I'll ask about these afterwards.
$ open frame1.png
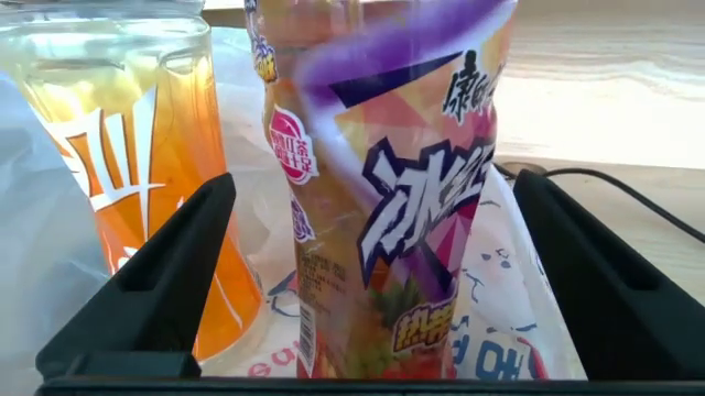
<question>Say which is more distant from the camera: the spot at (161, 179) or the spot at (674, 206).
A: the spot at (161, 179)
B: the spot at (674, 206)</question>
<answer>B</answer>
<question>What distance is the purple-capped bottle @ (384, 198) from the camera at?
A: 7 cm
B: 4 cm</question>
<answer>A</answer>
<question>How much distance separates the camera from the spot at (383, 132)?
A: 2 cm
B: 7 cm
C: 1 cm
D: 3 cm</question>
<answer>B</answer>
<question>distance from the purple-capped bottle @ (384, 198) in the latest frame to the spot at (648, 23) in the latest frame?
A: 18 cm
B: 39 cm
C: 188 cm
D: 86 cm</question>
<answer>B</answer>
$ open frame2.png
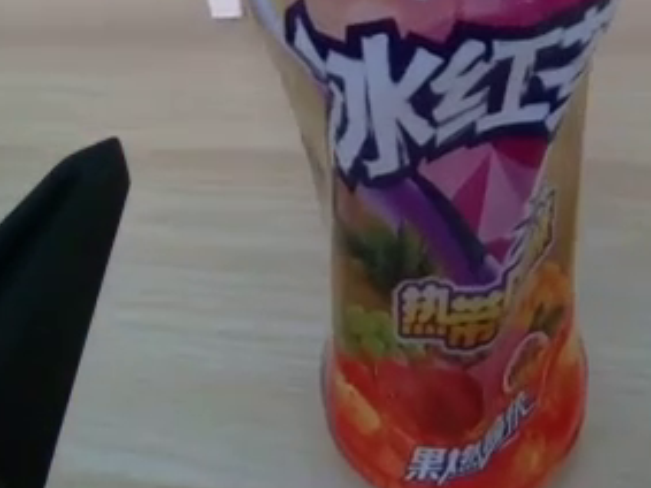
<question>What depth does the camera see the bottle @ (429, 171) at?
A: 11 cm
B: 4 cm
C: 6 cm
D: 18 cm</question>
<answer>A</answer>
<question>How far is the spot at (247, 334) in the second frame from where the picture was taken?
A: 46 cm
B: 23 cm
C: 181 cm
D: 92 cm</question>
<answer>B</answer>
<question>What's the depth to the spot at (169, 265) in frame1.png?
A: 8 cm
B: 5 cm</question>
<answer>A</answer>
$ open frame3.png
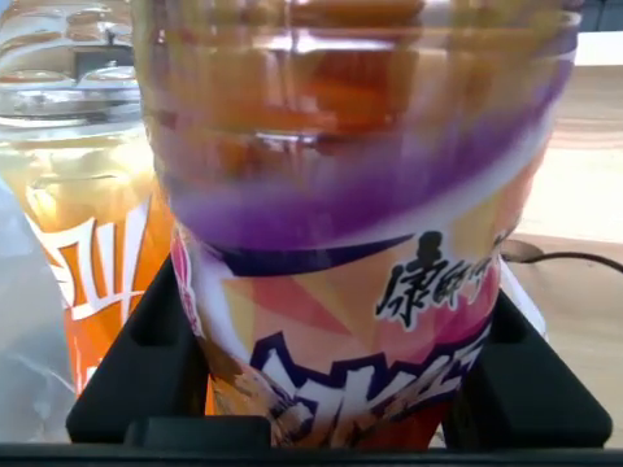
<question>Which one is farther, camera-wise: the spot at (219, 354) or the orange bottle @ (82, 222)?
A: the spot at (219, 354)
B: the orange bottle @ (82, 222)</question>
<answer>B</answer>
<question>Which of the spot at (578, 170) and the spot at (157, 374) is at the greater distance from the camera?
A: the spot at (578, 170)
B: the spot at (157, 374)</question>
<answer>A</answer>
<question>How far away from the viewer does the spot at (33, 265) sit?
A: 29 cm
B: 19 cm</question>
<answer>B</answer>
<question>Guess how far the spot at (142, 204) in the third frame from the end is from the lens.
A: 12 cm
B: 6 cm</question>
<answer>A</answer>
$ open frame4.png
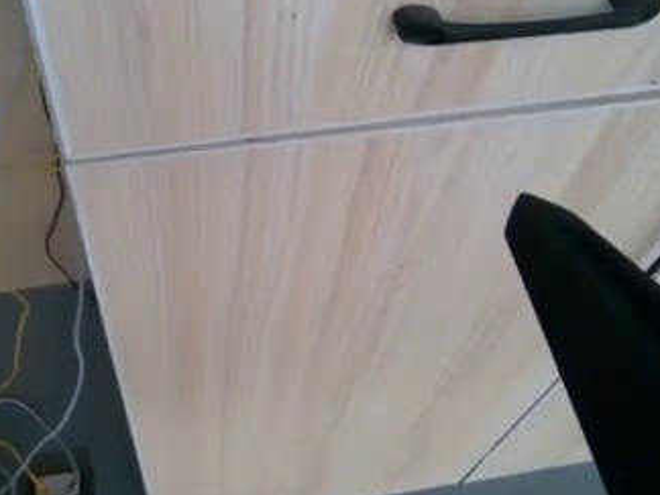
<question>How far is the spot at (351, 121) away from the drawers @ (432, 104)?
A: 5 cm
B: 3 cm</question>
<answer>A</answer>
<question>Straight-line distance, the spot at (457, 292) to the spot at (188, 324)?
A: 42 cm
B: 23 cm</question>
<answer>B</answer>
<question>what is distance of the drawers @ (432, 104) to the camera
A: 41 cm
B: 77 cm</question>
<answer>A</answer>
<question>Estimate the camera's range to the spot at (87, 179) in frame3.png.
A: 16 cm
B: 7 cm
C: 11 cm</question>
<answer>C</answer>
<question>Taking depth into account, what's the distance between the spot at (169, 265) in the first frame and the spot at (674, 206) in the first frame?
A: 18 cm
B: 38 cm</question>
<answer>B</answer>
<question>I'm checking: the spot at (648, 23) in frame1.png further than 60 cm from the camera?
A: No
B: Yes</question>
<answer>A</answer>
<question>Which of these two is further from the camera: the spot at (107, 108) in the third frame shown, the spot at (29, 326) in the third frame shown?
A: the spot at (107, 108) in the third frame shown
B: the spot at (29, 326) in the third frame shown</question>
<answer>B</answer>
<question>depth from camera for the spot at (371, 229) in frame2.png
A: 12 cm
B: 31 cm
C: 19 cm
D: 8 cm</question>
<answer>A</answer>
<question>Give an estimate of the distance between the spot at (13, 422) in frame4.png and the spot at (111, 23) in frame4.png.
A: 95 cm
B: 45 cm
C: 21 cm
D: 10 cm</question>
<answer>A</answer>
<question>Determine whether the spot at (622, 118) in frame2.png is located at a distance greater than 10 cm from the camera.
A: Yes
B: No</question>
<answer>A</answer>
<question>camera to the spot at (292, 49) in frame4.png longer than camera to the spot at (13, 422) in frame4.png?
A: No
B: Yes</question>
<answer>A</answer>
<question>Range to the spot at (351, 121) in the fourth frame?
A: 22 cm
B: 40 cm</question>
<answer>B</answer>
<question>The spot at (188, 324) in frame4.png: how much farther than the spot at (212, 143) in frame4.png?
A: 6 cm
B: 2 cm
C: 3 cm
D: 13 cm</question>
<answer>D</answer>
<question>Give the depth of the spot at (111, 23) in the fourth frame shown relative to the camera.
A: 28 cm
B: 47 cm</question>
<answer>A</answer>
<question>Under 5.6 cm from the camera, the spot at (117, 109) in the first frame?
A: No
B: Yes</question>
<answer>A</answer>
